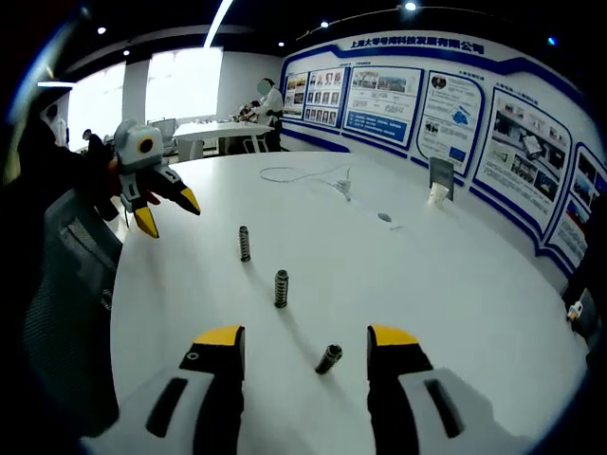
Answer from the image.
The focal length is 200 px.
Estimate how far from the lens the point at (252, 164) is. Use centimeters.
72.2
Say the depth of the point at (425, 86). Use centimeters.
140.7
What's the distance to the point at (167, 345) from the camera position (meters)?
0.160
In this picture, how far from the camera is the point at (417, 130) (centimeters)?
171.8
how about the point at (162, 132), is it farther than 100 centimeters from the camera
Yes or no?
yes
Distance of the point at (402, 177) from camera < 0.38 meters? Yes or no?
no
